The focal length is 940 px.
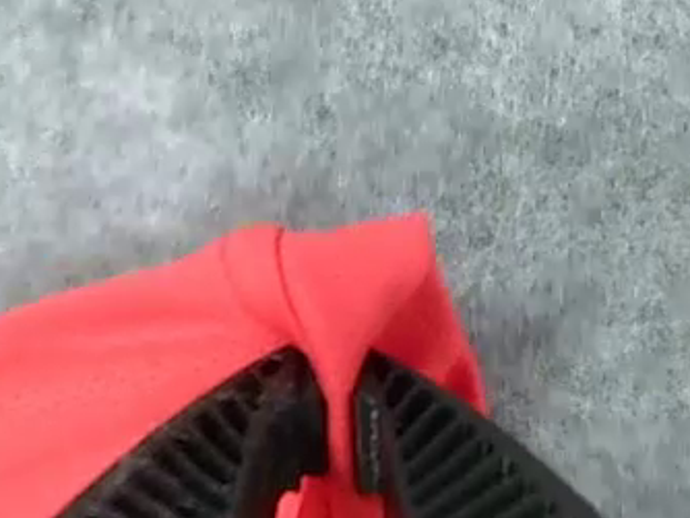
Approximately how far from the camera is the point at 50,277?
168 millimetres

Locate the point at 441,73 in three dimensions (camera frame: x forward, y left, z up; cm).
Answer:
(16.0, -1.7, 3.2)

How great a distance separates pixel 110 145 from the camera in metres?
0.166

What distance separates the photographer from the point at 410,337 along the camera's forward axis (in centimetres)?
14.5

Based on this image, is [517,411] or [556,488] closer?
[556,488]

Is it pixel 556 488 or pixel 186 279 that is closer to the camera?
pixel 556 488

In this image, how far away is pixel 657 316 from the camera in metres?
0.157

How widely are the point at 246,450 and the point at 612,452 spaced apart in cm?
7.5

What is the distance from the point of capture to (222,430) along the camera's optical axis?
114 millimetres

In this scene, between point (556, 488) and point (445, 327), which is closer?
point (556, 488)

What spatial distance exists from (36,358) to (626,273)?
0.321 feet

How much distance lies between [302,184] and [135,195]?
29mm

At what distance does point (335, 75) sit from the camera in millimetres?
162

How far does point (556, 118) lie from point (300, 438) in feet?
0.237

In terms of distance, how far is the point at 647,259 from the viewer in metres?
0.157

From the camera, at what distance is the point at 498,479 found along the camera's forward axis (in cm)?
10.6

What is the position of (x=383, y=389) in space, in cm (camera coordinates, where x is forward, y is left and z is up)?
(12.6, -0.5, -1.7)

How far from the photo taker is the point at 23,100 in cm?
16.8

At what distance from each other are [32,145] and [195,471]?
8.6 centimetres

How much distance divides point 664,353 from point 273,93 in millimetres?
80

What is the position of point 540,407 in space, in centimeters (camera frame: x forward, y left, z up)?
(15.9, -3.3, -2.5)
